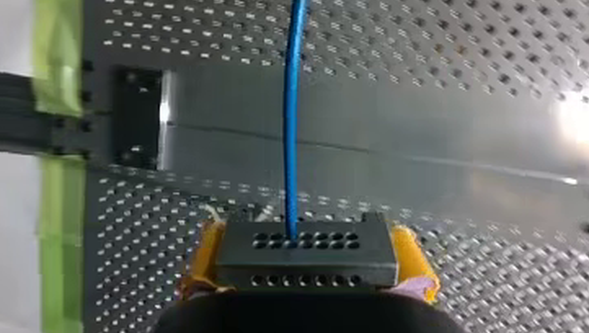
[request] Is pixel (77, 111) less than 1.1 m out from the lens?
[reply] Yes
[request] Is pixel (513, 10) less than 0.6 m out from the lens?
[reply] Yes
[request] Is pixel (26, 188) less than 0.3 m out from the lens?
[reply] No
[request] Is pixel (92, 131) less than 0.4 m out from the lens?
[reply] No
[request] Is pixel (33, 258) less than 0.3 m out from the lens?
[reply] No
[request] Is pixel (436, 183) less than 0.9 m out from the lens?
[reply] Yes
